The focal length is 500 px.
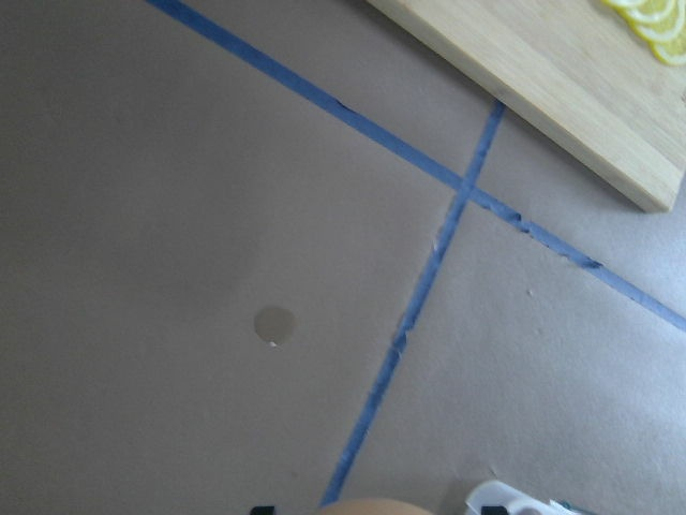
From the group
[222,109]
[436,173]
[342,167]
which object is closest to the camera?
[222,109]

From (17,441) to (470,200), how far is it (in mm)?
287

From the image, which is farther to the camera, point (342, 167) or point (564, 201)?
point (564, 201)

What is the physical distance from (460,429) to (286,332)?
13.8 cm

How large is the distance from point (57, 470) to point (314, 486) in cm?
13.5

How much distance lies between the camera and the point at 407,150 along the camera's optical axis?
12.36 inches

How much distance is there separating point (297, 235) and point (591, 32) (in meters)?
0.258

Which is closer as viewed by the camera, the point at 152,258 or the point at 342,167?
the point at 152,258

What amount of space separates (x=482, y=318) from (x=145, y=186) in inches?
8.85

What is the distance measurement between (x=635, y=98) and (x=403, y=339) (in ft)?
0.828

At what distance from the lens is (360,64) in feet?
0.991

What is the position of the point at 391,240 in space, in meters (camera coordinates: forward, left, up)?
(0.310, -0.030, 0.012)

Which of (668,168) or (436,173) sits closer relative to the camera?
(436,173)

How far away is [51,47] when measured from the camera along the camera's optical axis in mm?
241

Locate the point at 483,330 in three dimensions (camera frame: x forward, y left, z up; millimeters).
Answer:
(336, -95, -48)

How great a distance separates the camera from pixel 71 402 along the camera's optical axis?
24.4cm

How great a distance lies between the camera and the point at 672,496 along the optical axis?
410mm

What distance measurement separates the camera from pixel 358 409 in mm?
302

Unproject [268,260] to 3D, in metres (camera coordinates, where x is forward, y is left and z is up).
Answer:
(0.281, 0.042, 0.000)

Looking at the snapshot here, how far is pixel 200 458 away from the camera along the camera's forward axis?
0.267 m

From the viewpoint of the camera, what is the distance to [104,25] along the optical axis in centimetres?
25.0

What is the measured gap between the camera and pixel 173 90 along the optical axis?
26.2cm

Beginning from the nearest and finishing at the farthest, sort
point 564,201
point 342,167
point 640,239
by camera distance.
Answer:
point 342,167 < point 564,201 < point 640,239
